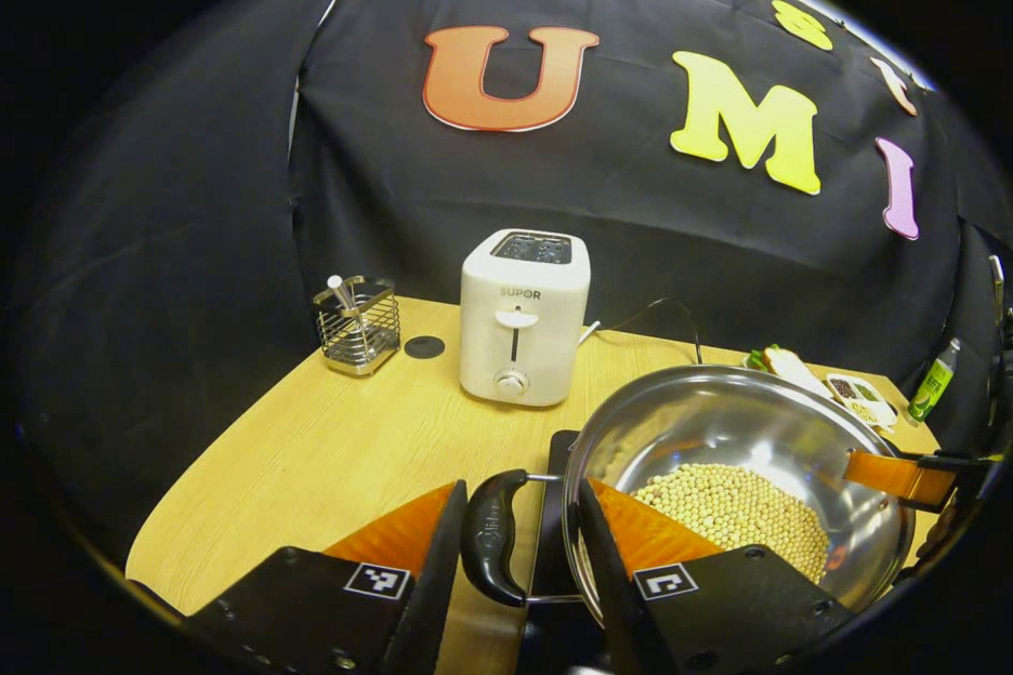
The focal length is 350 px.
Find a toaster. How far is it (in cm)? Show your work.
Pixel: (527, 272)
Edges: (460, 308), (581, 324)
Size in the image = sqrt((581 - 460)^2 + (324 - 308)^2) = 122 px
Physical size ≈ 11.0 cm
Distance from the camera = focal length * physical size / size in the image = 350 * 11.0 / 122 = 31.6 cm
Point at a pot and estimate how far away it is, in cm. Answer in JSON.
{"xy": [724, 414], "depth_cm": 21.5}
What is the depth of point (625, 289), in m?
0.606
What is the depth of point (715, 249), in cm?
55.8
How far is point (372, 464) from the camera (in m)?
0.251
